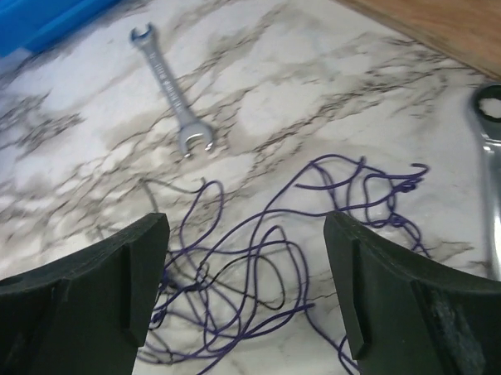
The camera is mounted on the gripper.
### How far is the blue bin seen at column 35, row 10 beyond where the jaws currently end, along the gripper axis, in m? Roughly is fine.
0.21 m

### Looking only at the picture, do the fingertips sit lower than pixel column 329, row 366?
no

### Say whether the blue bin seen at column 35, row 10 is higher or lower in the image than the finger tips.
higher

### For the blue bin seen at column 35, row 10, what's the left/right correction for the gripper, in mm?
left 186 mm

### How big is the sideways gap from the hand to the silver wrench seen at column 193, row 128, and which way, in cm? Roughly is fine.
left 4 cm

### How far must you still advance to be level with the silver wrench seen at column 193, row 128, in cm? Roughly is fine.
11 cm

